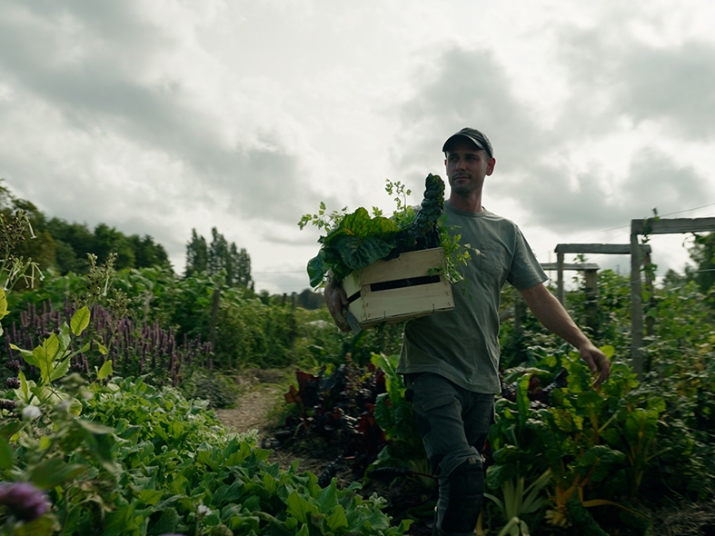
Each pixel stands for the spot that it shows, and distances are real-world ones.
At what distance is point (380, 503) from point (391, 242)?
108cm

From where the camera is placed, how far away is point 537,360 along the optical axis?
16.6 ft

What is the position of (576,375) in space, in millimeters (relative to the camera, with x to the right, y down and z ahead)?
(1294, 636, 3238)

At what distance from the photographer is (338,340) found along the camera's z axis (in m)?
8.13

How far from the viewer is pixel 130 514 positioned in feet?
4.69

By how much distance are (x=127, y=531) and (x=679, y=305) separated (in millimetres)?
5035

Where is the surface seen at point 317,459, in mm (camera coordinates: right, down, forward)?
(-328, 1575, 4519)

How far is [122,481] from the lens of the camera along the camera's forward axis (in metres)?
1.74

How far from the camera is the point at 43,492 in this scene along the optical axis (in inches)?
31.5

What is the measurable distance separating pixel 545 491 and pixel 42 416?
2936mm

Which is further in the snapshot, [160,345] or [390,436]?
[160,345]

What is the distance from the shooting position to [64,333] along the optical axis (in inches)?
98.6

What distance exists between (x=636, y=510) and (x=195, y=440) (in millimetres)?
2546

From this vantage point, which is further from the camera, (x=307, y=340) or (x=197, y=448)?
(x=307, y=340)

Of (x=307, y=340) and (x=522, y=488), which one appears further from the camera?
(x=307, y=340)

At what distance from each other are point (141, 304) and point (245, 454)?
731 centimetres

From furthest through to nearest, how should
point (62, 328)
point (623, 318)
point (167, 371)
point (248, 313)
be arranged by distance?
point (248, 313)
point (623, 318)
point (167, 371)
point (62, 328)

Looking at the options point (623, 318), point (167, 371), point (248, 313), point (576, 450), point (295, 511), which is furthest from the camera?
point (248, 313)

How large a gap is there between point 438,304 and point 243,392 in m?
5.81

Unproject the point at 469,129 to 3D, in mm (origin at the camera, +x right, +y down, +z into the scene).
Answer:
(577, -714, 2834)

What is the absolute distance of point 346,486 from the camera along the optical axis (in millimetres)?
3899

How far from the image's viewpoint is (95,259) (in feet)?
10.6

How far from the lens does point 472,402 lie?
8.55 feet
